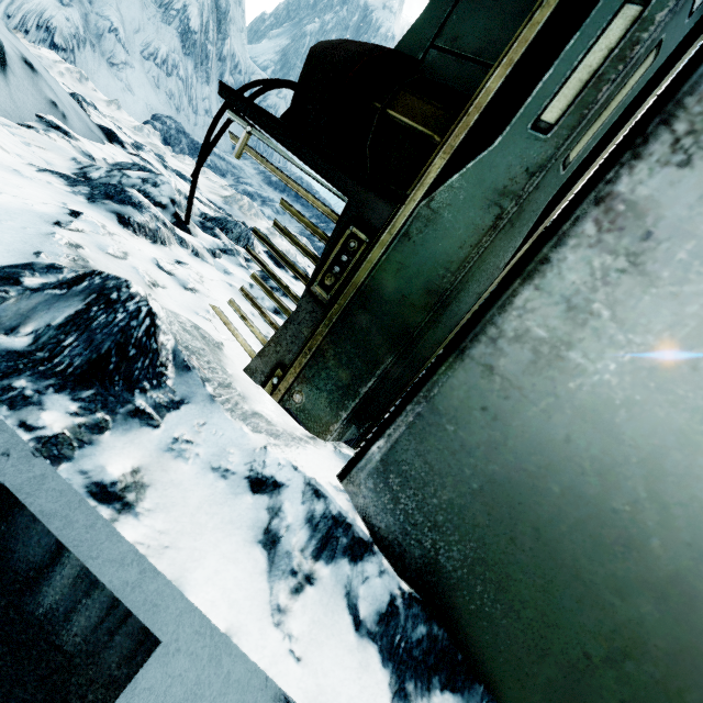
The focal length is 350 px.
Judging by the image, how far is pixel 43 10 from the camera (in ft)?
42.7

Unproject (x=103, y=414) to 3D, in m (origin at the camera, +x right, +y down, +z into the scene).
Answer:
(-0.45, 0.12, 0.64)

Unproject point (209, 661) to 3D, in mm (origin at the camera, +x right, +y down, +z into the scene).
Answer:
(-504, 1099, 1245)

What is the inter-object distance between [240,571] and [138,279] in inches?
37.9

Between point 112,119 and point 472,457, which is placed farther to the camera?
point 112,119

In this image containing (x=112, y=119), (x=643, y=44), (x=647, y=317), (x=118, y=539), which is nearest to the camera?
(x=647, y=317)

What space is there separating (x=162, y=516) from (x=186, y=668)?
3.26 feet

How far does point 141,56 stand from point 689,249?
79.2 feet

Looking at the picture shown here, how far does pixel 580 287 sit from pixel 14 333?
1.03 meters

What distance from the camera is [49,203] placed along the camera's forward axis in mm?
1130

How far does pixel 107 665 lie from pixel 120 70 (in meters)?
22.4

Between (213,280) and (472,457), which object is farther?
(213,280)

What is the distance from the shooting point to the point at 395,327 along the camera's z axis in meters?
0.89

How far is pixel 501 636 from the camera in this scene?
65cm

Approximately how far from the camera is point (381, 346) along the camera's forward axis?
0.90 meters

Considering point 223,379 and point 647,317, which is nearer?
point 647,317

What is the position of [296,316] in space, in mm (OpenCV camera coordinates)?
(-169, -106, 1072)

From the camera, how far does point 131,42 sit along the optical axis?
16672mm

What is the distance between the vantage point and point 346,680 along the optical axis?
1.80ft

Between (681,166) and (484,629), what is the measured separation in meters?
0.86

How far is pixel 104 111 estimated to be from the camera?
11469 mm

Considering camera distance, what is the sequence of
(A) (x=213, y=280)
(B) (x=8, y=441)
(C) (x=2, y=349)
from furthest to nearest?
(A) (x=213, y=280)
(B) (x=8, y=441)
(C) (x=2, y=349)

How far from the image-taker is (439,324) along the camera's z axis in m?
0.95
